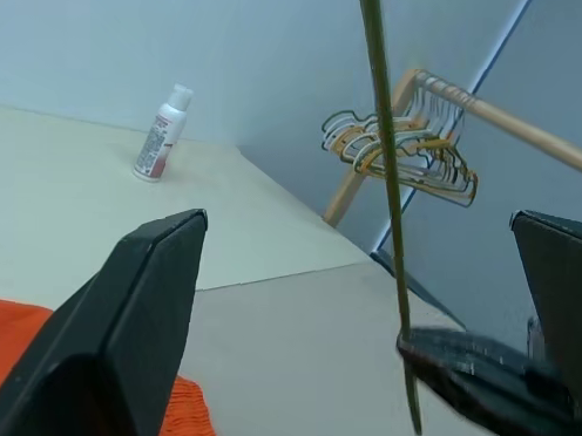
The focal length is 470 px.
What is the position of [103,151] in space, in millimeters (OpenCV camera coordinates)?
(-255, -91, 643)

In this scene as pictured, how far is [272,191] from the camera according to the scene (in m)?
0.857

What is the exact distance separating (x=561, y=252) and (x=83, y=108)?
717mm

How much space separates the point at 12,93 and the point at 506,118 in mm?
721

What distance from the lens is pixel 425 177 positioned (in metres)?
0.830

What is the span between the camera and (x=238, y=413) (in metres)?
0.349

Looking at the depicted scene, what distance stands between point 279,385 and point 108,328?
358 mm

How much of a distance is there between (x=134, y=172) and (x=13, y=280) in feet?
0.972

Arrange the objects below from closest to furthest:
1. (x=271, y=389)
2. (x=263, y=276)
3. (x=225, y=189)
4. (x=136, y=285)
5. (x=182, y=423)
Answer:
(x=136, y=285), (x=182, y=423), (x=271, y=389), (x=263, y=276), (x=225, y=189)

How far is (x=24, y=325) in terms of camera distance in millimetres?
318

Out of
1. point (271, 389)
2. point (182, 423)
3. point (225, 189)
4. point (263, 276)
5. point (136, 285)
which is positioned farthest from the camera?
point (225, 189)

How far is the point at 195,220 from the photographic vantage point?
0.101 m

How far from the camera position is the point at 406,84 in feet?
2.701

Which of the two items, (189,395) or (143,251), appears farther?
(189,395)

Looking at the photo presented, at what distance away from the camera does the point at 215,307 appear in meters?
0.452

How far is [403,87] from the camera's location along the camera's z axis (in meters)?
0.830

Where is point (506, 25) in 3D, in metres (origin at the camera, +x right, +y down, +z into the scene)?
(0.679, -0.610, 1.406)

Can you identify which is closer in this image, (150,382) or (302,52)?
(150,382)

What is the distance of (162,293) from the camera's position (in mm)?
78

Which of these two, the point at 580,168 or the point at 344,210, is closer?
the point at 580,168

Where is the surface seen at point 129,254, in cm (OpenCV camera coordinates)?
(-2.6, 0.6, 7.7)

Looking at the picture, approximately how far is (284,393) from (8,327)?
20.9 cm

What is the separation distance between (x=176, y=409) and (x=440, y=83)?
0.699 meters
